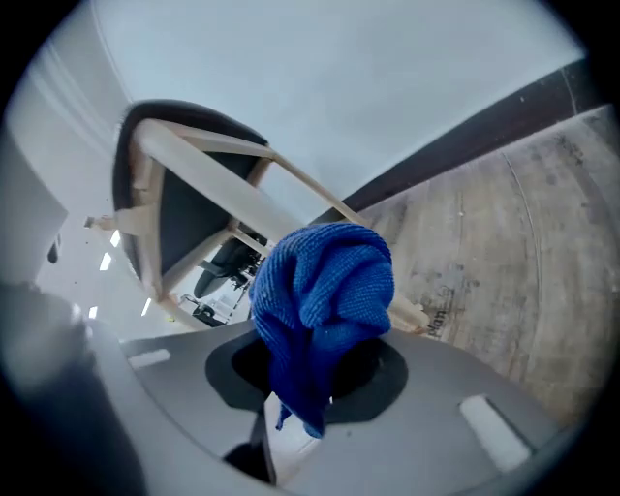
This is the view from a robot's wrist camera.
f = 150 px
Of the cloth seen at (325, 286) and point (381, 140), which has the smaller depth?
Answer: the cloth seen at (325, 286)
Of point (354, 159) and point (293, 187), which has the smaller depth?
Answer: point (354, 159)
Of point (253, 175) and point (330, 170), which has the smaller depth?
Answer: point (253, 175)
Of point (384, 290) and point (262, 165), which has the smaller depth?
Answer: point (384, 290)
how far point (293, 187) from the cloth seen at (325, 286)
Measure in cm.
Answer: approx. 72.5 cm
